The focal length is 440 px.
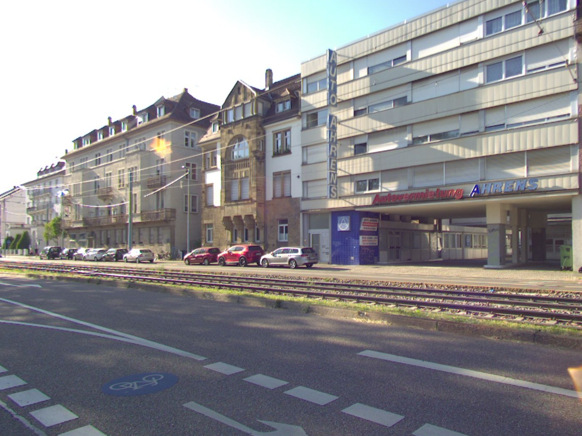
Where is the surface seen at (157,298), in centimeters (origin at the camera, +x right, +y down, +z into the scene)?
(-341, 202, 1149)

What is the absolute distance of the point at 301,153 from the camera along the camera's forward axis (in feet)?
118

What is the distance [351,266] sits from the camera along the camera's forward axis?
32.0m

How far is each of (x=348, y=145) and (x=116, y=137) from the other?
39.0m

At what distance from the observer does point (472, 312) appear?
10112 mm

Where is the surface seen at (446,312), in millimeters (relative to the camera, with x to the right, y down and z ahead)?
(3780, 2228, 10482)

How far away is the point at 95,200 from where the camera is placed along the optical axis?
210 ft

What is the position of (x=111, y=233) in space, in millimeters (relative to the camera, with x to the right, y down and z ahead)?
(-23961, 2070, 60260)

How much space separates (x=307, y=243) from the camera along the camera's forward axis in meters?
35.3

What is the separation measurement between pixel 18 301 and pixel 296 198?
25.9 metres

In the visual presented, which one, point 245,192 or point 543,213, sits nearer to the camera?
point 543,213

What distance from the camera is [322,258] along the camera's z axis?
112 ft

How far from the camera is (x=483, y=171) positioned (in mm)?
25544

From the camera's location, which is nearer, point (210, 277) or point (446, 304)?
point (446, 304)

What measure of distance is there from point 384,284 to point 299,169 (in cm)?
2088

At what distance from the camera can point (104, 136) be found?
2547 inches

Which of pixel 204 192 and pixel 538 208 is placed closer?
pixel 538 208

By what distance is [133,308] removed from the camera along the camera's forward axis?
32.2ft

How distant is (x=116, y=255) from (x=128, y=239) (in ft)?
7.04

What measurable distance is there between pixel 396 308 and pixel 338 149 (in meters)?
23.3

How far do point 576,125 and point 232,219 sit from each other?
1080 inches

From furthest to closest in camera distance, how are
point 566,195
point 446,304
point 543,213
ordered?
point 543,213 → point 566,195 → point 446,304

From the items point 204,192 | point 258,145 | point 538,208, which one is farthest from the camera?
point 204,192
